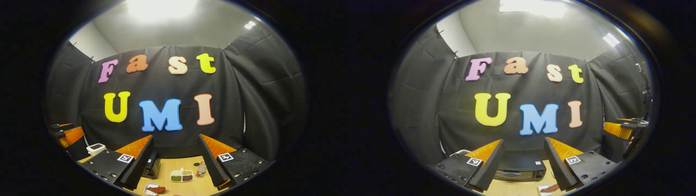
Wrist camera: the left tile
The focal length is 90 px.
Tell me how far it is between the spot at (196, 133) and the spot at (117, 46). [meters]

about 2.927 m

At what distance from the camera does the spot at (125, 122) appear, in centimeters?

about 65.0 cm

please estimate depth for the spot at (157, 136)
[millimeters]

about 649 mm

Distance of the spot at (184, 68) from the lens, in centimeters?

about 76.6 cm

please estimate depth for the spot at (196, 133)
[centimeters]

about 66.7 cm

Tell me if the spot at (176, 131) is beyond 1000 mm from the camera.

nope

